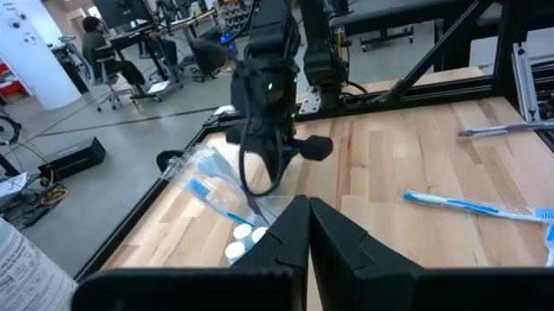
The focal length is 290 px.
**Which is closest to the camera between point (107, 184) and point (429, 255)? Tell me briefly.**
Looks like point (429, 255).

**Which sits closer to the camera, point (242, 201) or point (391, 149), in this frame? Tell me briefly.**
Point (242, 201), it seems.

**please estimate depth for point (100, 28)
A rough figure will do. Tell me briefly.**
About 3.72 meters from the camera.

